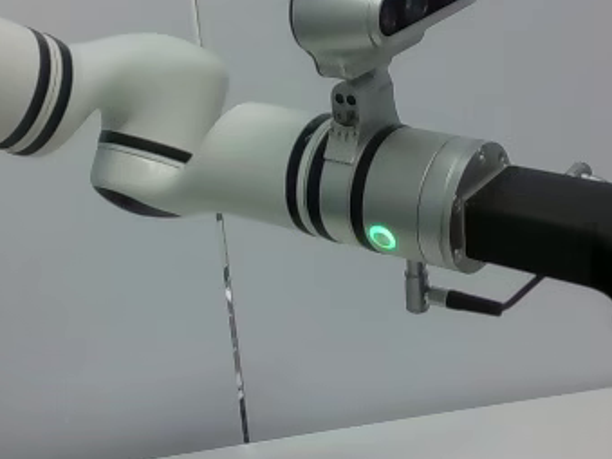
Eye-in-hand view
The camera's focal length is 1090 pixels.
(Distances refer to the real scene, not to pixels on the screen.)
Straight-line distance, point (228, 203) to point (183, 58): 0.080 m.
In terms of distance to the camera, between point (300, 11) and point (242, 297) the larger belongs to point (242, 297).
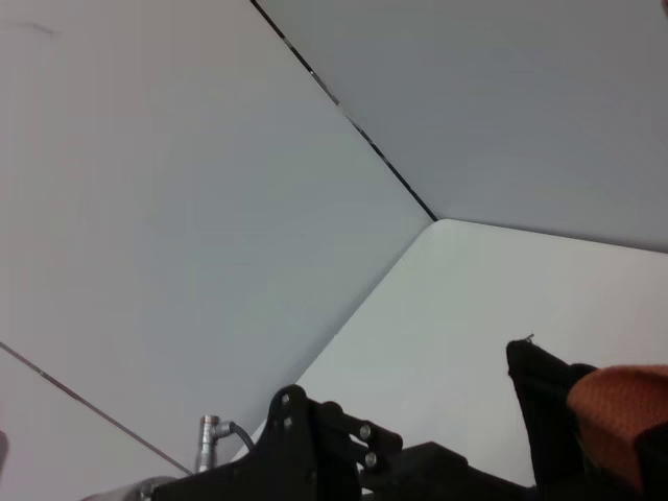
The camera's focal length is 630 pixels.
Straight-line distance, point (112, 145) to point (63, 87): 0.065 m.
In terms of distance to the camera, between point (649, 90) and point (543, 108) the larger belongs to point (543, 108).
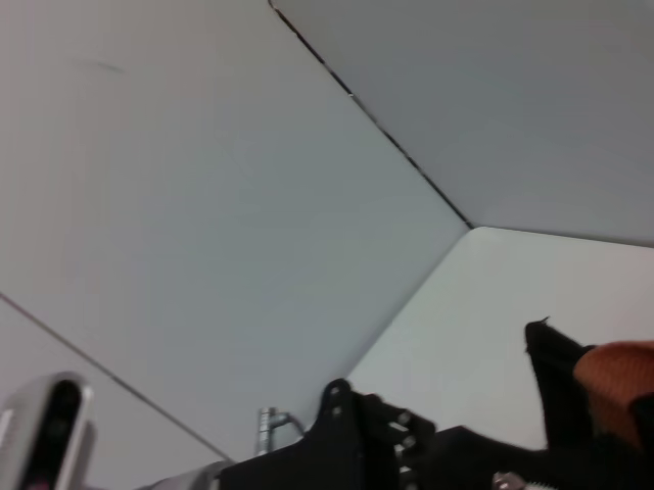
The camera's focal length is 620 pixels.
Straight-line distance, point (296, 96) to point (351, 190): 0.128 m.
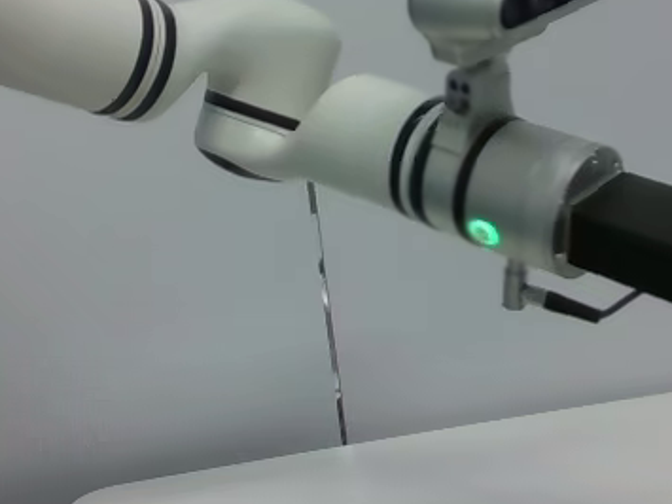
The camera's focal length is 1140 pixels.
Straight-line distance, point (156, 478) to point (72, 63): 0.424 m.
